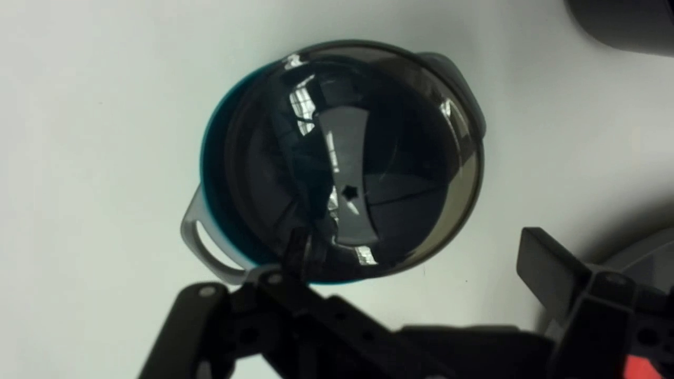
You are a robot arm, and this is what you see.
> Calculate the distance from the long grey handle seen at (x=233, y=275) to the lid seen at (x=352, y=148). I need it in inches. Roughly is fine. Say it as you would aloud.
Four inches
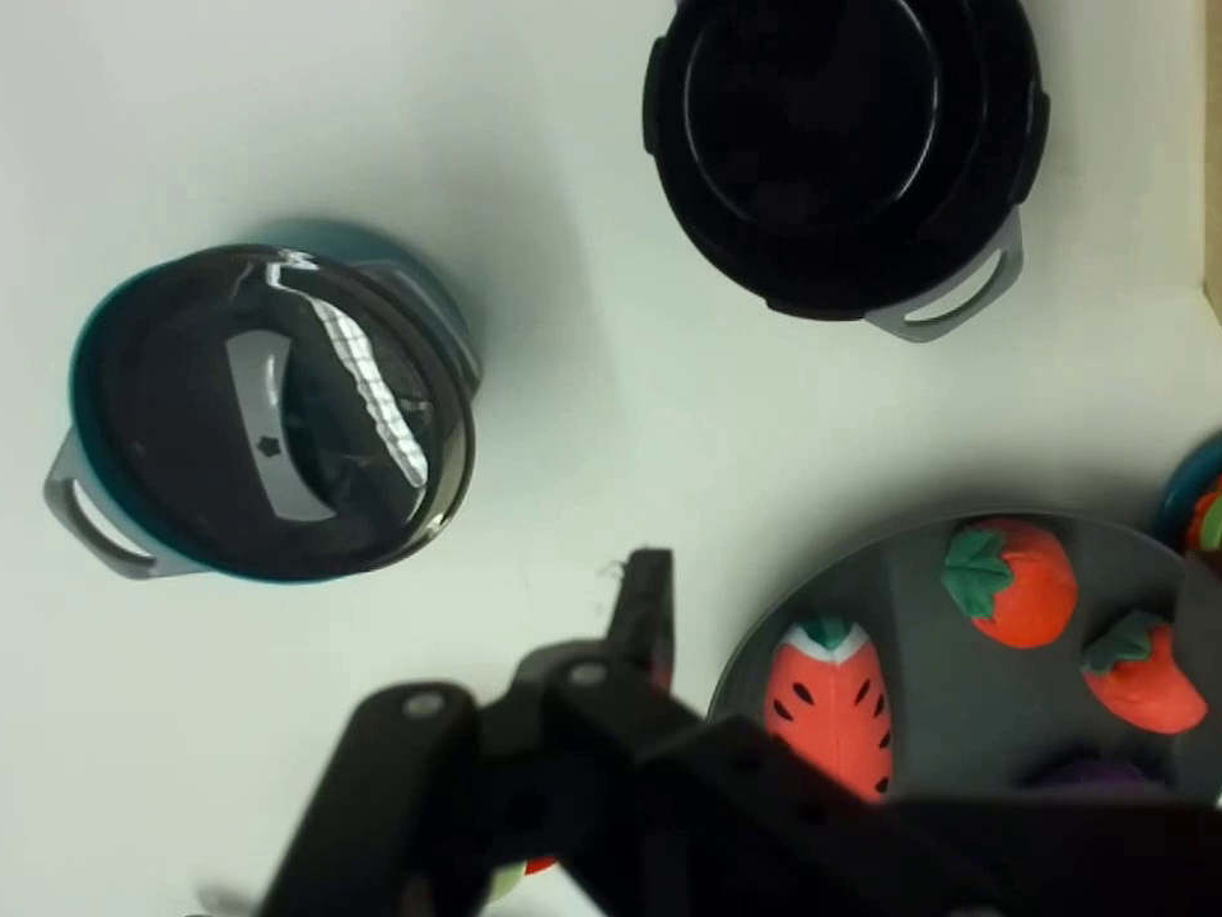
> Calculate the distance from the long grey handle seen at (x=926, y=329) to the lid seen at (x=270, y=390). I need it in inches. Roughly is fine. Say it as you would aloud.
Eight inches
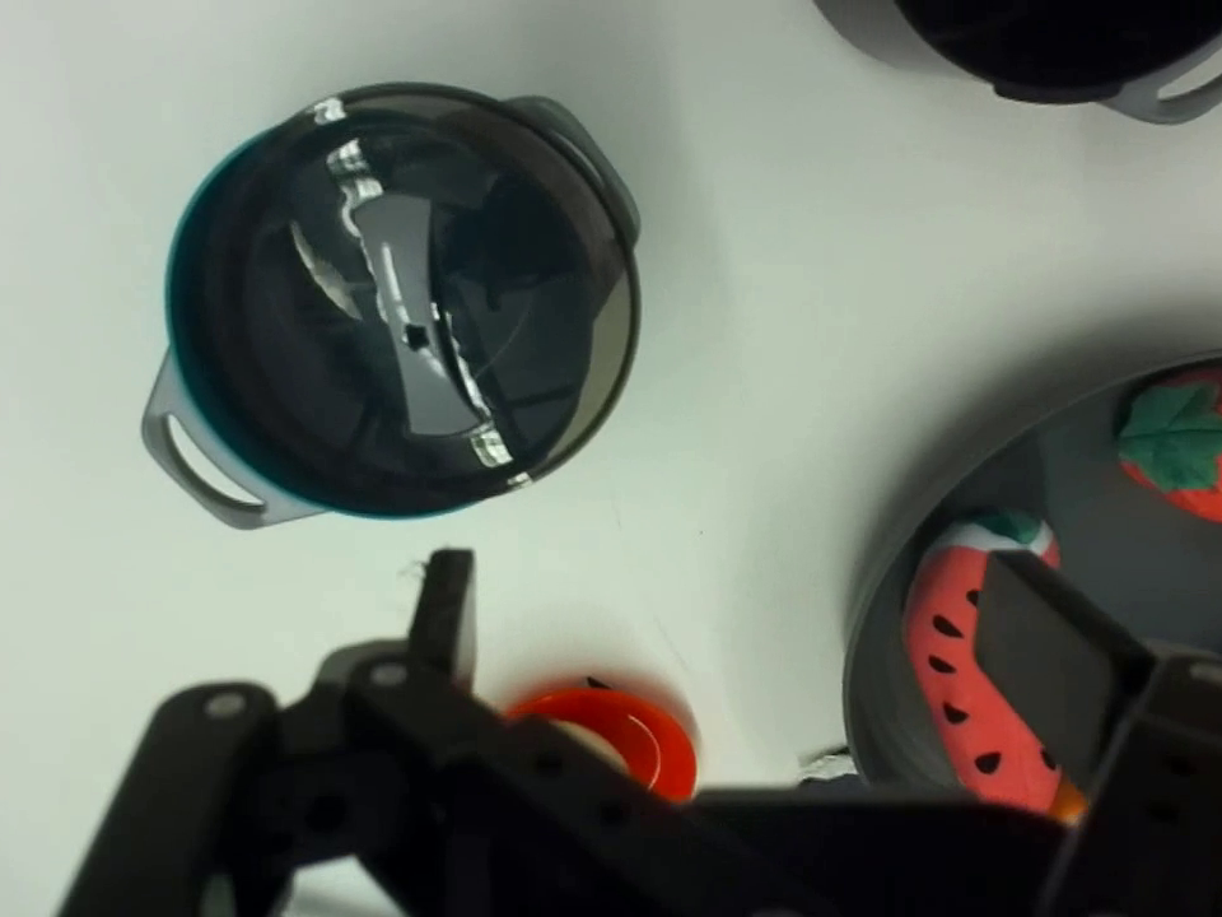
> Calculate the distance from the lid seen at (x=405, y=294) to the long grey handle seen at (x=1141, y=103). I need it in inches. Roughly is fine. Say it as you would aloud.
Eight inches
